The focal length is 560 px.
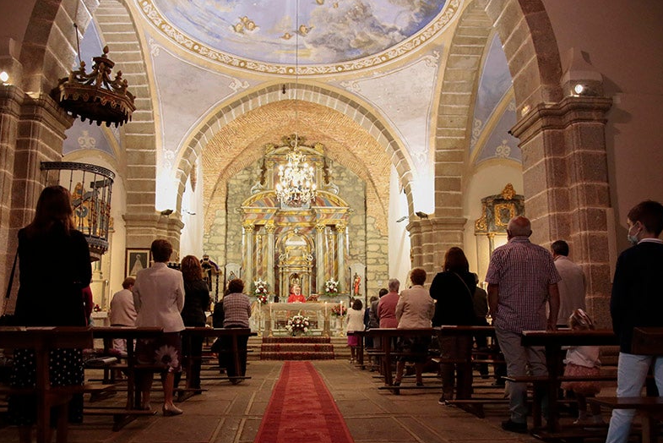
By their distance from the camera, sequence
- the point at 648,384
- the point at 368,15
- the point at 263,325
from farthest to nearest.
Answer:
the point at 263,325
the point at 368,15
the point at 648,384

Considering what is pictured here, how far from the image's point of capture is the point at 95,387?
114 inches

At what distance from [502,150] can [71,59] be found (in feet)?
33.2

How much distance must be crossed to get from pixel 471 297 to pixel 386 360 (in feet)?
4.82

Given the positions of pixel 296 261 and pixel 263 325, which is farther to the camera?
pixel 296 261

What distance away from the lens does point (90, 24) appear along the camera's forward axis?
10993 mm

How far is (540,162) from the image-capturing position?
6.54 meters

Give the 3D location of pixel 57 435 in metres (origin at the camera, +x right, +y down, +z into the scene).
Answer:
(-1.40, 1.09, 2.78)

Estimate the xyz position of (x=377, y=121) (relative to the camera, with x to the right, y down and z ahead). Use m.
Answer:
(1.12, -2.48, 14.17)

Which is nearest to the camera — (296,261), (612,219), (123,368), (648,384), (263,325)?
(648,384)

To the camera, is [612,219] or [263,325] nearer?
[612,219]

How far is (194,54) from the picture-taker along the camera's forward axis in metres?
12.8

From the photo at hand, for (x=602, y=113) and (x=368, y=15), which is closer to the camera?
(x=602, y=113)

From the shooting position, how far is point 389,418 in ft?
14.6

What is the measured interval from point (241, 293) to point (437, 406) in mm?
3323

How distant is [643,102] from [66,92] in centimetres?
649

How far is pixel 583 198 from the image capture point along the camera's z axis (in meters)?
6.19

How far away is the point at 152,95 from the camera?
41.7 ft

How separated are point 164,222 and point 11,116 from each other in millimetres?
7263

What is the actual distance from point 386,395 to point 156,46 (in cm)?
958

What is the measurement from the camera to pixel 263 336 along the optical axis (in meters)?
16.2

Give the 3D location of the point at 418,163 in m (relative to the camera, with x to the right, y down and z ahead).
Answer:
(2.12, -1.41, 13.96)

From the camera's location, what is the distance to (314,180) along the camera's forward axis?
68.8 ft
